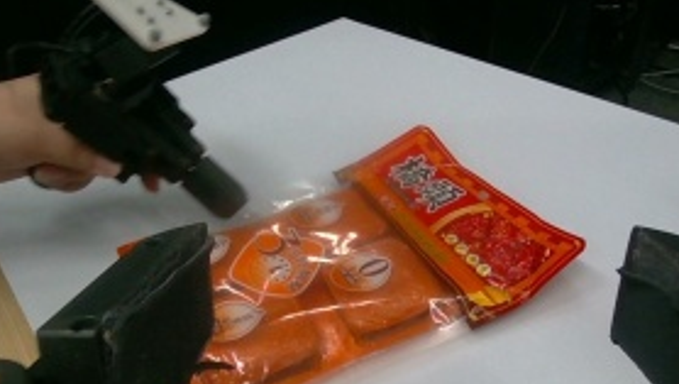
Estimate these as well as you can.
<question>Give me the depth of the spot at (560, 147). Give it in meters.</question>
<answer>Approximately 0.444m</answer>
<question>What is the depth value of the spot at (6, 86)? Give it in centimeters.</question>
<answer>Approximately 33.2cm</answer>
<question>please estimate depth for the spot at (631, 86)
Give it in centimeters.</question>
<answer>Approximately 173.1cm</answer>
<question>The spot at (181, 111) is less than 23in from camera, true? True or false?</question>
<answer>True</answer>
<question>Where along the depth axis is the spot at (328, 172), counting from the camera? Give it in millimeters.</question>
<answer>Approximately 445mm</answer>
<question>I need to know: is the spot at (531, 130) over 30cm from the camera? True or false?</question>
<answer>True</answer>
